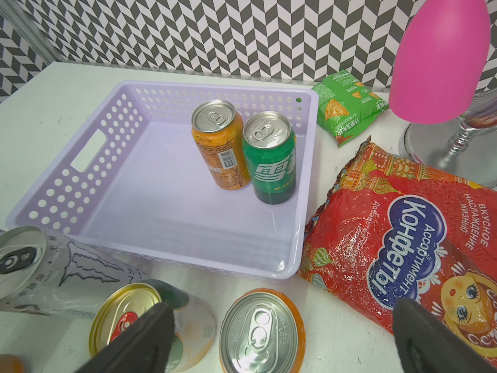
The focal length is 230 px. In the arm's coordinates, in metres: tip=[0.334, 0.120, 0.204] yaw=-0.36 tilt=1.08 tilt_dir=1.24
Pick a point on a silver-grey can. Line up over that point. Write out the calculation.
Silver-grey can: pixel (37, 272)
Going straight down, the gripper lands at: (279, 327)
Error right in the image: about -0.173 m
Error up in the image: about 0.029 m
Image right, in the arm's axes = (cos(yaw), sin(yaw)) = (cos(-0.36), sin(-0.36)) = (0.936, -0.352)
Image up, in the arm's axes = (-sin(yaw), cos(yaw)) = (0.352, 0.936)
Move = error right * image right + error up * image up = -0.173 * (0.936, -0.352) + 0.029 * (0.352, 0.936) = (-0.152, 0.088) m
New position = tip + move = (0.334, 0.120) + (-0.152, 0.088) = (0.182, 0.208) m
Distance to move = sqrt((-0.152)^2 + 0.088^2) = 0.176 m
Lined up before moving (within 0.02 m)? 0.176 >= 0.02, so no
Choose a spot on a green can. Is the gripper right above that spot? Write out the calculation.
Green can: pixel (268, 135)
Going straight down, the gripper lands at: (279, 327)
Error right in the image: about -0.008 m
Error up in the image: about 0.172 m
Image right, in the arm's axes = (cos(yaw), sin(yaw)) = (cos(-0.36), sin(-0.36)) = (0.936, -0.352)
Image up, in the arm's axes = (-sin(yaw), cos(yaw)) = (0.352, 0.936)
Move = error right * image right + error up * image up = -0.008 * (0.936, -0.352) + 0.172 * (0.352, 0.936) = (0.053, 0.164) m
New position = tip + move = (0.334, 0.120) + (0.053, 0.164) = (0.387, 0.284) m
Distance to move = sqrt(0.053^2 + 0.164^2) = 0.172 m
Lined up (within 0.02 m)? 0.172 >= 0.02, so no
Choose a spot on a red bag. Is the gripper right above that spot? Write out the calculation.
Red bag: pixel (416, 234)
Going straight down, the gripper lands at: (279, 327)
Error right in the image: about 0.151 m
Error up in the image: about 0.088 m
Image right, in the arm's axes = (cos(yaw), sin(yaw)) = (cos(-0.36), sin(-0.36)) = (0.936, -0.352)
Image up, in the arm's axes = (-sin(yaw), cos(yaw)) = (0.352, 0.936)
Move = error right * image right + error up * image up = 0.151 * (0.936, -0.352) + 0.088 * (0.352, 0.936) = (0.172, 0.029) m
New position = tip + move = (0.334, 0.120) + (0.172, 0.029) = (0.506, 0.149) m
Distance to move = sqrt(0.172^2 + 0.029^2) = 0.174 m
Lined up (within 0.02 m)? 0.174 >= 0.02, so no
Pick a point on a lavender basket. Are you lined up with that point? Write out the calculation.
Lavender basket: pixel (127, 191)
Going straight down, the gripper lands at: (279, 327)
Error right in the image: about -0.243 m
Error up in the image: about 0.180 m
Image right, in the arm's axes = (cos(yaw), sin(yaw)) = (cos(-0.36), sin(-0.36)) = (0.936, -0.352)
Image up, in the arm's axes = (-sin(yaw), cos(yaw)) = (0.352, 0.936)
Move = error right * image right + error up * image up = -0.243 * (0.936, -0.352) + 0.180 * (0.352, 0.936) = (-0.164, 0.254) m
New position = tip + move = (0.334, 0.120) + (-0.164, 0.254) = (0.170, 0.374) m
Distance to move = sqrt((-0.164)^2 + 0.254^2) = 0.302 m
Lined up (within 0.02 m)? 0.302 >= 0.02, so no
